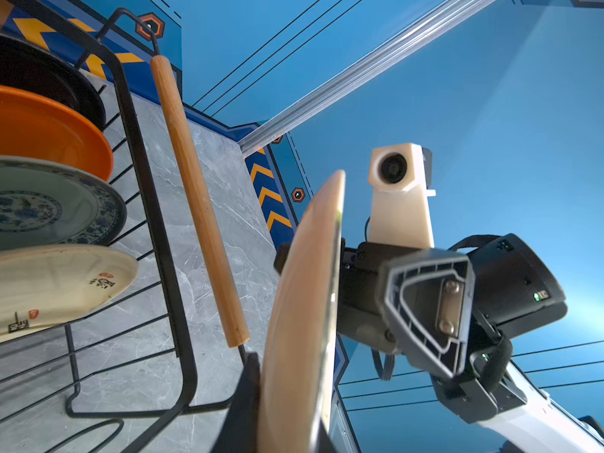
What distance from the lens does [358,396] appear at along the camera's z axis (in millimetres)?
774

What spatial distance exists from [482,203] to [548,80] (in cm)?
27.7

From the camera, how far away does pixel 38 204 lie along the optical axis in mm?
175

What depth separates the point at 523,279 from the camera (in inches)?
8.27

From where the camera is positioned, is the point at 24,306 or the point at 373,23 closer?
the point at 24,306

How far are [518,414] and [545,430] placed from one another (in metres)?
0.035

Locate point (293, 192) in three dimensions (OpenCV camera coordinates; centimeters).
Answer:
(-3.3, -10.3, 81.6)

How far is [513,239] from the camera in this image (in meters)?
0.228

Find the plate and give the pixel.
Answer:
(303, 313)

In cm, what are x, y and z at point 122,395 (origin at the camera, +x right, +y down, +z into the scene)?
(-20.4, 17.9, 26.8)

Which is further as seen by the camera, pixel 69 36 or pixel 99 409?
pixel 99 409

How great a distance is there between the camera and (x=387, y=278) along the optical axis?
0.119m

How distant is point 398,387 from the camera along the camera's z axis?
0.741 meters

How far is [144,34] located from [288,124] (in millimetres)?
464

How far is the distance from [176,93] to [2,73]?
117 millimetres

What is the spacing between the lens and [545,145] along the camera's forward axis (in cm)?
63.5

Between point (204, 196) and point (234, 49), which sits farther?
point (234, 49)

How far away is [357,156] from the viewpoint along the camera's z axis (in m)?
0.756
